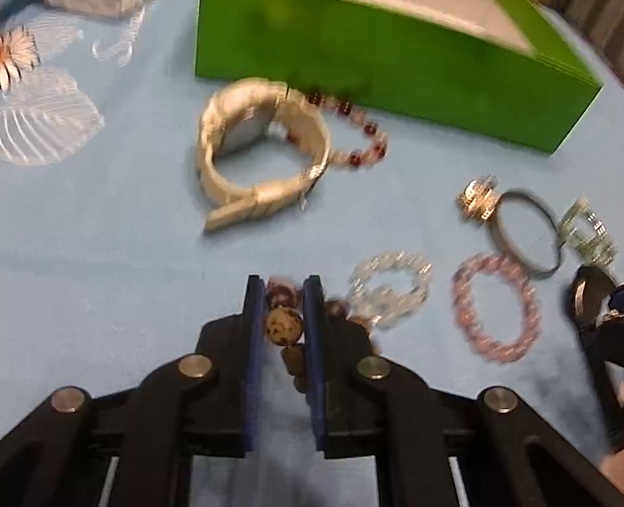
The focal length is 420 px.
The distance between the lens and pixel (149, 219) is 17.4cm.
The Euclidean distance from pixel (149, 219) to pixel (161, 197) measures 1.3cm.
From where the picture was taken, pixel (59, 409) is about 6.4cm away.
The distance from the camera to pixel (311, 116) comes out to 19.6cm.
Pixel (589, 300) appears at a camera distance of 19.4cm.
